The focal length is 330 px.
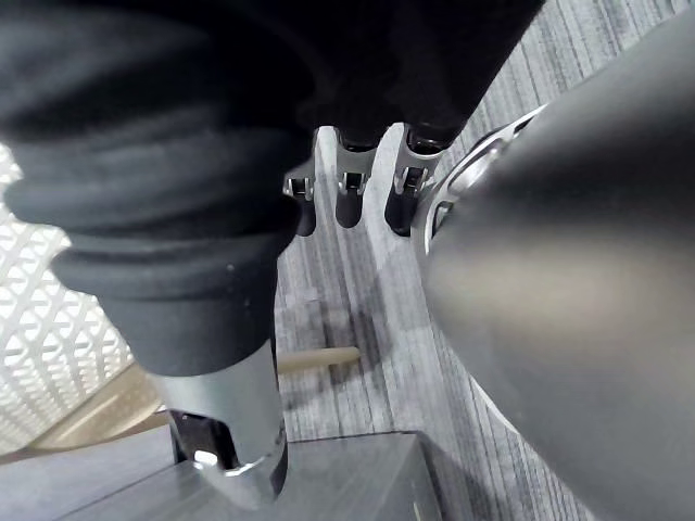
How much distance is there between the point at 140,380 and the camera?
23.3 centimetres

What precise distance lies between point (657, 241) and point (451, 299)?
0.073 m

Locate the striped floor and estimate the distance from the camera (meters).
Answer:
(359,314), 0.612 meters

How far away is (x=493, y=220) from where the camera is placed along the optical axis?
0.281ft

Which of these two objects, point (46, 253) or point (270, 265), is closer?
point (270, 265)

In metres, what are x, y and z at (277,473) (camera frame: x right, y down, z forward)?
(-0.015, 0.051, 0.084)

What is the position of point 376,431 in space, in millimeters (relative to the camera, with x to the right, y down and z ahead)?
(70, 283, 593)

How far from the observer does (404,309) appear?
581 millimetres

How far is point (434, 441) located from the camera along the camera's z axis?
555mm

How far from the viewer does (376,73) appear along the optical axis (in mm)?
63

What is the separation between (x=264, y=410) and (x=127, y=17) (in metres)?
0.069

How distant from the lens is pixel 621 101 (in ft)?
0.191

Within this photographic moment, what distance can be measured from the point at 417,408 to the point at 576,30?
644mm

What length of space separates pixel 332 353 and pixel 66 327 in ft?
1.231

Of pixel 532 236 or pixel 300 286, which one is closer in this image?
pixel 532 236

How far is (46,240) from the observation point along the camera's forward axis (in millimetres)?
219

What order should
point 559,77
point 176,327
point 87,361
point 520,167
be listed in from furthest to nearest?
point 559,77
point 87,361
point 520,167
point 176,327

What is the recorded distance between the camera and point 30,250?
0.208 metres
